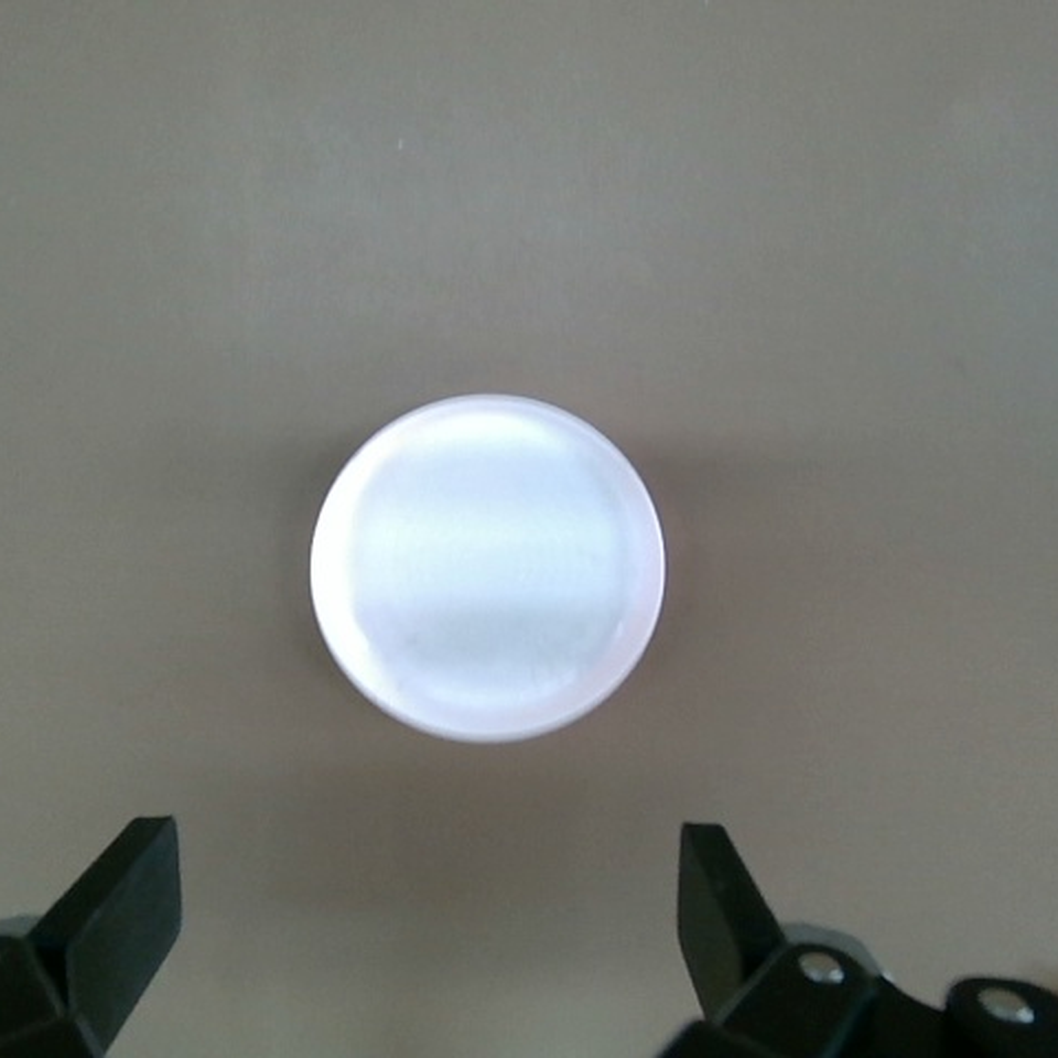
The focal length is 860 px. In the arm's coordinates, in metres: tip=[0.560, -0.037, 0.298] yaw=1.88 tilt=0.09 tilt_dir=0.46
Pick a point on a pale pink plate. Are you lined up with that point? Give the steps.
Pale pink plate: at (488, 565)
Spot straight below the gripper: (458, 531)
Error right in the image ≈ 0.016 m
Error up in the image ≈ -0.020 m
Image right, in the arm's axes = (cos(yaw), sin(yaw)) = (cos(1.88), sin(1.88)) = (-0.304, 0.953)
Image up, in the arm's axes = (-sin(yaw), cos(yaw)) = (-0.953, -0.304)
Move = error right · image right + error up · image up = 0.016 · (-0.304, 0.953) + (-0.020) · (-0.953, -0.304) = (0.014, 0.021) m
Goal = tip + move = (0.560, -0.037) + (0.014, 0.021) = (0.574, -0.016) m
Distance to move = √(0.014² + 0.021²) = 0.025 m
Lined up (within 0.02 m)? 0.025 ≥ 0.02, so no
